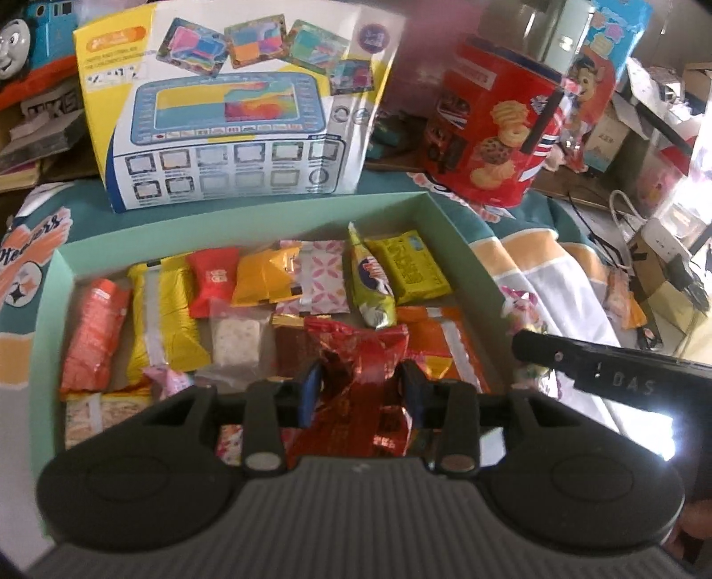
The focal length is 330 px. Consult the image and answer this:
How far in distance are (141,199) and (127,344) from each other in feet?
0.615

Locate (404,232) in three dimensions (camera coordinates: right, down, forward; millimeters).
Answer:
(49, -58, 359)

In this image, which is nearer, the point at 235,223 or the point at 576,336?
the point at 235,223

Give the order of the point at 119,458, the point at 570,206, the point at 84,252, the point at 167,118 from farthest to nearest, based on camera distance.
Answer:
1. the point at 570,206
2. the point at 167,118
3. the point at 84,252
4. the point at 119,458

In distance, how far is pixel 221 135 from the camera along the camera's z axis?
0.946 feet

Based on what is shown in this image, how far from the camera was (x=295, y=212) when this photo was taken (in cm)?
29.6

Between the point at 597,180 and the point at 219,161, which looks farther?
the point at 597,180

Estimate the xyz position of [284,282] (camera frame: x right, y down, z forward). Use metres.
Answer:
(-0.060, -0.003, 0.260)

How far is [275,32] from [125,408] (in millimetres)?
312

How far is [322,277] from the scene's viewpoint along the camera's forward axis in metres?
0.294

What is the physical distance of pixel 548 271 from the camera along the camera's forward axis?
15.17 inches

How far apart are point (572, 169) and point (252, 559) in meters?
0.900

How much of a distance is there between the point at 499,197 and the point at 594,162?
59.0cm

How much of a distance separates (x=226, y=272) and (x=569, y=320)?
1.262 ft

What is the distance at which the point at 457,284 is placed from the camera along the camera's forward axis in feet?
1.042

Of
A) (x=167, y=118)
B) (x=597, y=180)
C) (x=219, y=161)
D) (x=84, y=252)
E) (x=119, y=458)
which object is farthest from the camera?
(x=597, y=180)

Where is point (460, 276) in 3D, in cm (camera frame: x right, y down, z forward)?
(9.8, -0.9, 31.2)

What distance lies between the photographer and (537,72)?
28.7 centimetres

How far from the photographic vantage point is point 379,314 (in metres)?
0.263

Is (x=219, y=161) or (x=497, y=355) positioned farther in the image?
(x=219, y=161)

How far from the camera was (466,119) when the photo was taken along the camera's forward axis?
1.223 ft

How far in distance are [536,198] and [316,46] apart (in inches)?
17.09

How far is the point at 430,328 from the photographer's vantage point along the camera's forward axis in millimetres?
270
